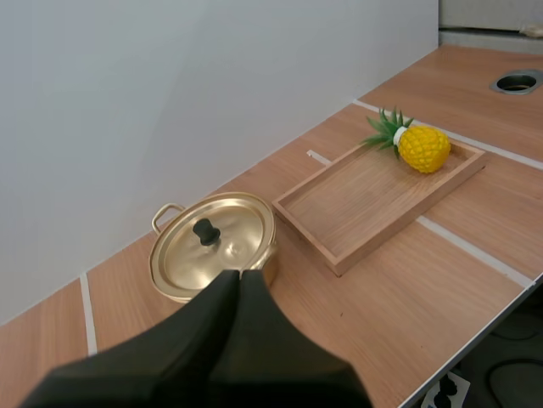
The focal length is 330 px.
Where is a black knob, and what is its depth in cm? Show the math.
Location: (205, 230)
Edges: (195, 222), (215, 242)
Size in pixels = √((215 - 195)² + (242 - 222)²) = 28 px
Actual size ≈ 3.4 cm
Distance from the camera = focal length · actual size / size in pixels = 330 · 3.4 / 28 = 40.1 cm
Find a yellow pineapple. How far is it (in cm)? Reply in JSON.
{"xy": [423, 147], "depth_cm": 43.4}
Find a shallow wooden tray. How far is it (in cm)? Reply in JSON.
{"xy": [365, 205], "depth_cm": 46.3}
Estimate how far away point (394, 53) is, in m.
0.69
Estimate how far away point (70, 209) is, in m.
0.50
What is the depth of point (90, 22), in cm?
40.3
